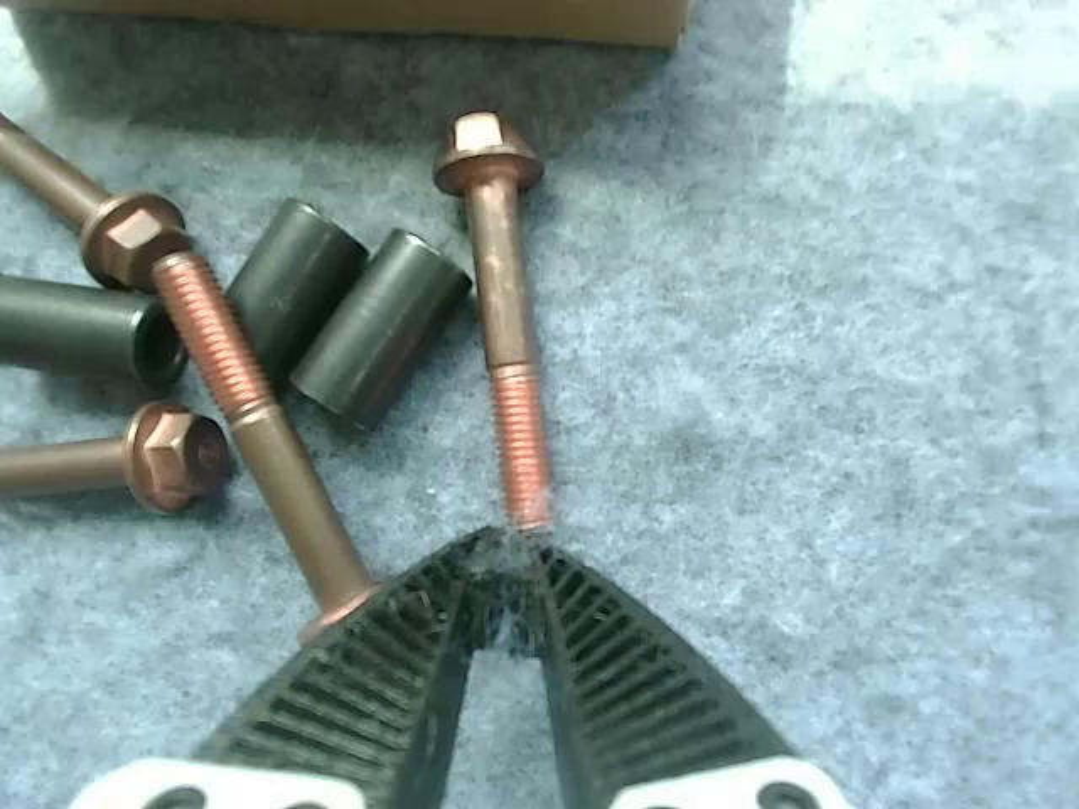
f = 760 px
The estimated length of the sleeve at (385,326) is 3 cm.
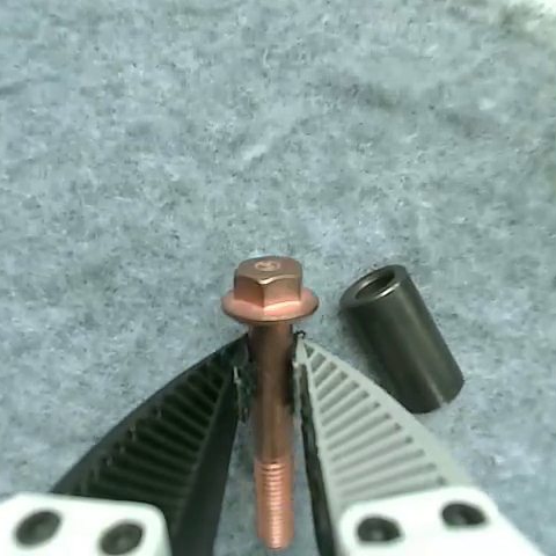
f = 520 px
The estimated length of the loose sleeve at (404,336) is 4 cm.
